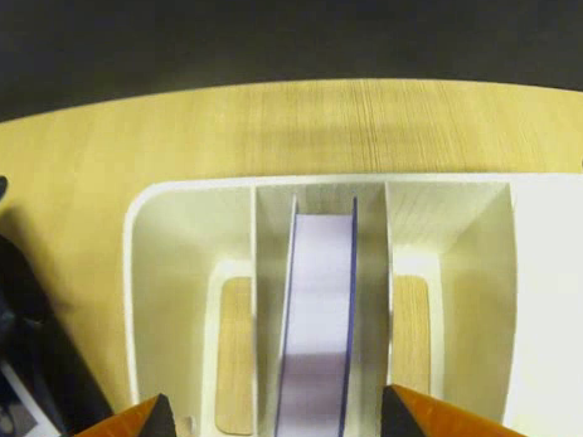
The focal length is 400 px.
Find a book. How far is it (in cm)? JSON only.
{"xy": [312, 350], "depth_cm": 16.4}
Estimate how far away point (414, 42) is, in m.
0.361
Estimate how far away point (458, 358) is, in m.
0.325
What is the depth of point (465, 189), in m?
0.228
